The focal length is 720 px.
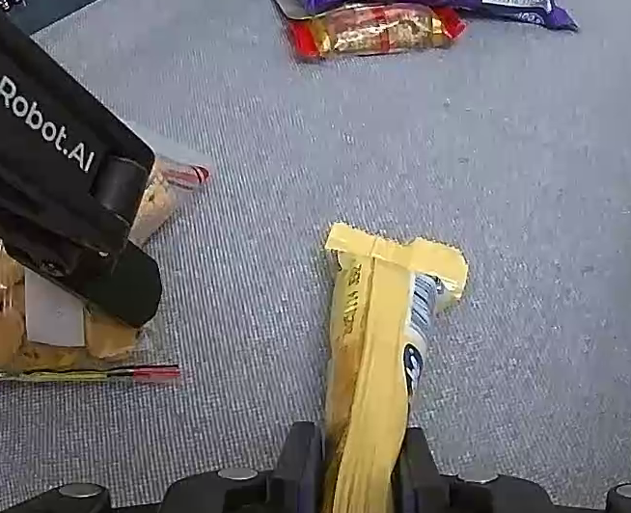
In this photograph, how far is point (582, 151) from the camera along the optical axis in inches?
9.76

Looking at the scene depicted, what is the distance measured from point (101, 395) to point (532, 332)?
4.84 inches

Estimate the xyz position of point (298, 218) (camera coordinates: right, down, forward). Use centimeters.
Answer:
(-0.5, -1.2, 23.0)

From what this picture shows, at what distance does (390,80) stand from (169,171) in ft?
0.315

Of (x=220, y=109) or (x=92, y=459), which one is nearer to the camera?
(x=92, y=459)

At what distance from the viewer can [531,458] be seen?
17.6cm

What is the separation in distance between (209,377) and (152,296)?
29 millimetres

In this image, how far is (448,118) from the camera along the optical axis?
261mm

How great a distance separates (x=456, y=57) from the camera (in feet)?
0.938

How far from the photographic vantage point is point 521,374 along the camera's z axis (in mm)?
192

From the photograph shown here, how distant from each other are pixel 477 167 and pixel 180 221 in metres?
0.102

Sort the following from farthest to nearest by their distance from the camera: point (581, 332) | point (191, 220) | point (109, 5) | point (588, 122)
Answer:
point (109, 5) → point (588, 122) → point (191, 220) → point (581, 332)

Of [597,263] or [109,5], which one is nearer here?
[597,263]

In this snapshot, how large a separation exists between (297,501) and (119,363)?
11.2cm

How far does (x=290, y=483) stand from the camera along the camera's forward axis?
0.101 metres

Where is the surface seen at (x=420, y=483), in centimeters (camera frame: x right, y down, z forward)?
(1.5, 3.3, 10.1)

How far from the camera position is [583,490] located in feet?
0.554

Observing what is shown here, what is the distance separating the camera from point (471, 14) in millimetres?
307

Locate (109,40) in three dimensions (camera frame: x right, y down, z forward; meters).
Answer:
(-0.091, -0.095, 0.297)

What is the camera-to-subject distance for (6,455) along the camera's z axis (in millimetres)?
177

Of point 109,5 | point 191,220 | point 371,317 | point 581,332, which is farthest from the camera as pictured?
point 109,5

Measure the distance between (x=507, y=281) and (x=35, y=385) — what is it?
0.466 ft

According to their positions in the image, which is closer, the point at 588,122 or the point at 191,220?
the point at 191,220
